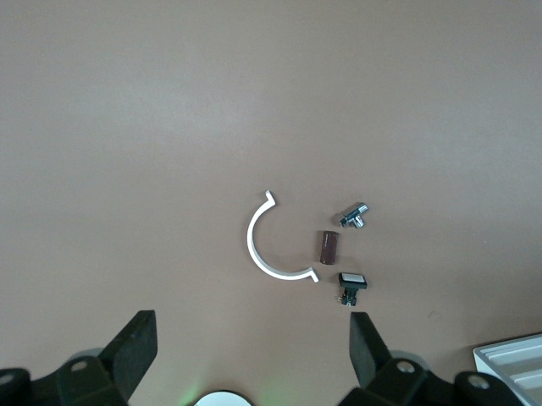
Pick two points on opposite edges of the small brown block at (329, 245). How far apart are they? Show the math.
Physical size ~ 6.5 cm
Opposite edges: (327, 264), (331, 230)
Size in the image = sqrt((331 - 327)**2 + (264 - 230)**2) = 34 px
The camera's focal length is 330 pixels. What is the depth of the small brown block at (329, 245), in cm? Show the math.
Depth = focal length * physical size / size in the image = 330 * 6.5 / 34 = 63.1 cm
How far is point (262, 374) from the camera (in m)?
0.69
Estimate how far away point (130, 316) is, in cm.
68.7
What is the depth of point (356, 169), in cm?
62.4
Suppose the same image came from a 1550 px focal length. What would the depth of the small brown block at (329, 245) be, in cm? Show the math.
Depth = focal length * physical size / size in the image = 1550 * 6.5 / 34 = 296.3 cm
